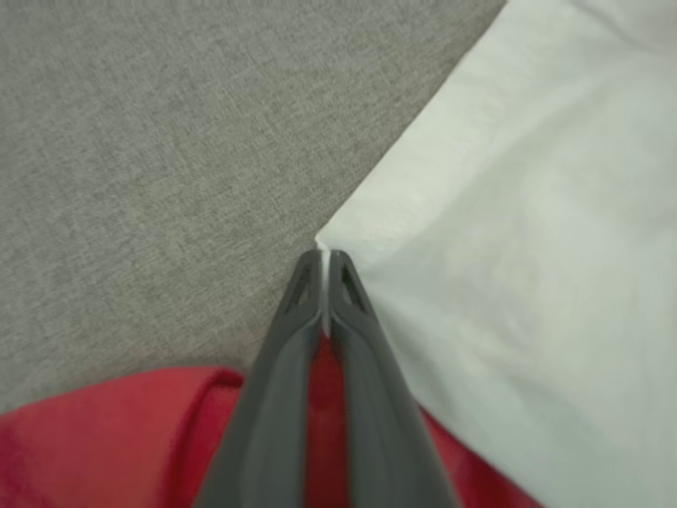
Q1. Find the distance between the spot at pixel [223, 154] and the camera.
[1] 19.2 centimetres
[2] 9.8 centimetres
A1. 2

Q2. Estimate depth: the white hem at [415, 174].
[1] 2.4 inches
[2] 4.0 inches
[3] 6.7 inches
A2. 2

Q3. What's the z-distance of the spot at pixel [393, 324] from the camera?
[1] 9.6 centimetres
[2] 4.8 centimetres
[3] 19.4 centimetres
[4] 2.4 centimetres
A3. 1

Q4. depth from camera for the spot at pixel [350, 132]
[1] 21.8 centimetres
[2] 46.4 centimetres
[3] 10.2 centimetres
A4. 3

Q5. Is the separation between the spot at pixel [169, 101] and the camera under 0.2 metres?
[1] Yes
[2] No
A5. 1

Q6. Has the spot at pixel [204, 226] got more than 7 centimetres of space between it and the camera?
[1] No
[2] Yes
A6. 2

